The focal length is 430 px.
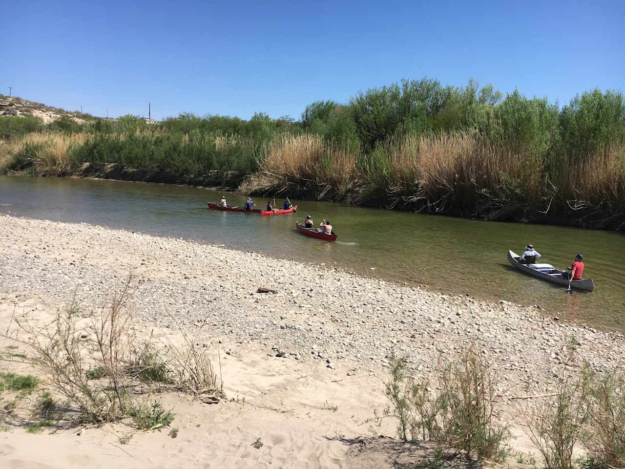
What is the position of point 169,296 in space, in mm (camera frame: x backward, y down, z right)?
(-10180, 1470, -3371)

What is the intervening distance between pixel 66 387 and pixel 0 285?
256 inches

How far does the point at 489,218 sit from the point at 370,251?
13948 millimetres

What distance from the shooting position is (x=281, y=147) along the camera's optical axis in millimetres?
38844

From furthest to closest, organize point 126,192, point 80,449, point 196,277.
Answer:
1. point 126,192
2. point 196,277
3. point 80,449

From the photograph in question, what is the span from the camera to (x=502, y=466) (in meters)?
3.88

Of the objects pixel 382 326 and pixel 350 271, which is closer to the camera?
pixel 382 326

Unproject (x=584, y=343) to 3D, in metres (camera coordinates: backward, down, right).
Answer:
(-9.20, 2.33, 5.79)

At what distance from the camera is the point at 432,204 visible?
3084 centimetres

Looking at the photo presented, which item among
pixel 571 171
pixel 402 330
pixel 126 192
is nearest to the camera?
pixel 402 330

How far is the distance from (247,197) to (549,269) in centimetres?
2916

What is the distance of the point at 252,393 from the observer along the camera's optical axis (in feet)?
19.3

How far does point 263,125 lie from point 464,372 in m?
47.4

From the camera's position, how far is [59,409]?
4.62 metres

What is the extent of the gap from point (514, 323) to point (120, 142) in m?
54.1

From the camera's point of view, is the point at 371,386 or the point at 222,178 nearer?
the point at 371,386

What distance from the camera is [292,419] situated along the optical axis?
502 centimetres

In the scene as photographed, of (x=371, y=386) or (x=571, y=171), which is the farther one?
(x=571, y=171)

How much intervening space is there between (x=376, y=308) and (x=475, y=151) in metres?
21.8

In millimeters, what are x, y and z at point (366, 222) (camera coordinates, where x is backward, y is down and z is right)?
(-26453, -734, 3340)

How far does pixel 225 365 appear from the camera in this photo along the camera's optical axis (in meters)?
6.80

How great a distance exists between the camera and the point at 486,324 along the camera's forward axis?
9945 millimetres

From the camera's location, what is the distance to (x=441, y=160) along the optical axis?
2977 cm
